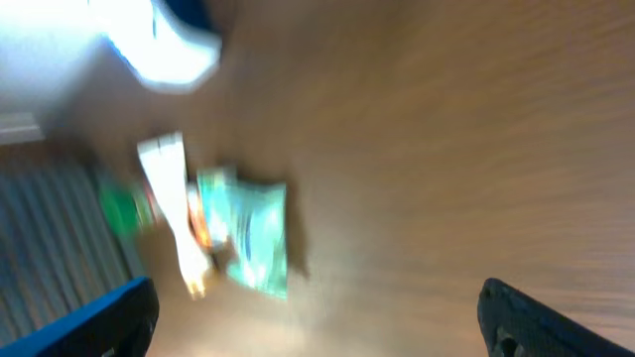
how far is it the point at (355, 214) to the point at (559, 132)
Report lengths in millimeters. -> Approximately 168 millimeters.
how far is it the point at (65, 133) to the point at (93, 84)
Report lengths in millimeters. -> Approximately 299 millimeters.
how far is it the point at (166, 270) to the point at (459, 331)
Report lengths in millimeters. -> Approximately 550 millimeters.
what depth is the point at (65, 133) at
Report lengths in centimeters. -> It's roughly 82.8 centimeters from the lens.
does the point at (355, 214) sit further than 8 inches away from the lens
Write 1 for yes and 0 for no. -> 1
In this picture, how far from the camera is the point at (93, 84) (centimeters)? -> Approximately 62.8 centimeters.
